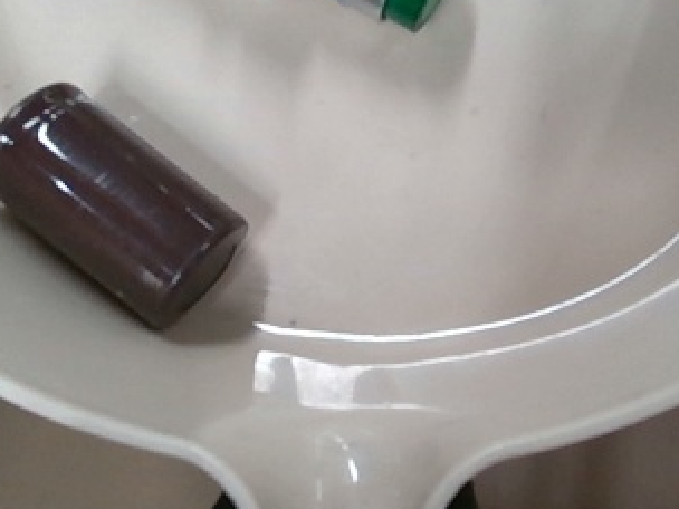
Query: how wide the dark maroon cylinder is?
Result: Approximately 2.9 centimeters.
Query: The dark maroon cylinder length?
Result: That's around 5.7 centimeters.
